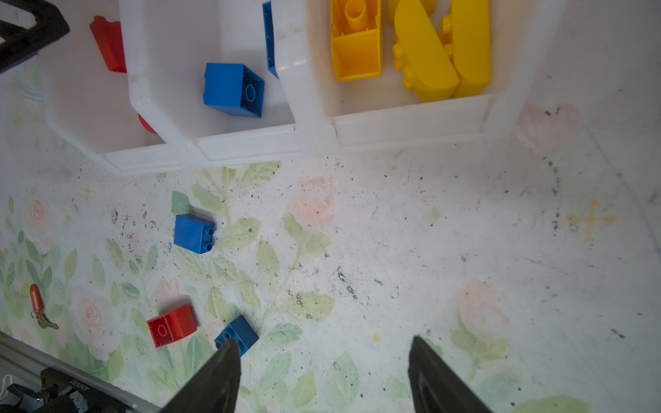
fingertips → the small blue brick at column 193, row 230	215 millimetres.
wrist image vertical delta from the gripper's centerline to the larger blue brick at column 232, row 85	92 millimetres up.
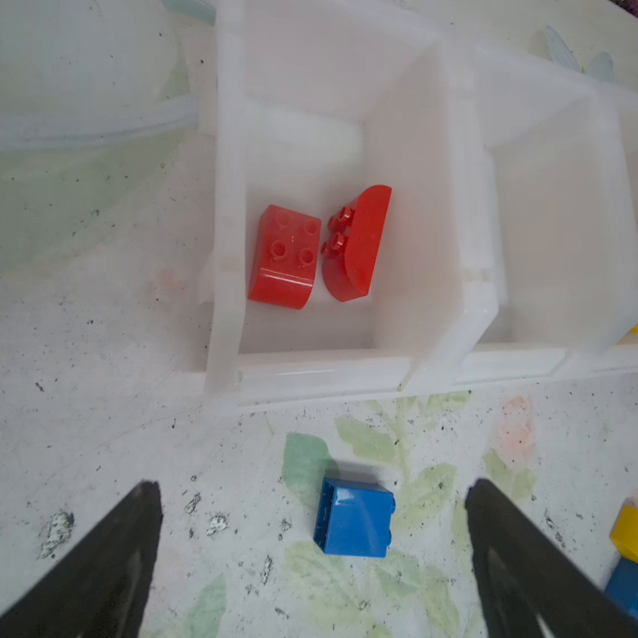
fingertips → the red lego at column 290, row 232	136 millimetres.
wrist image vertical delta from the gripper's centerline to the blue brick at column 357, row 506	100 millimetres down.
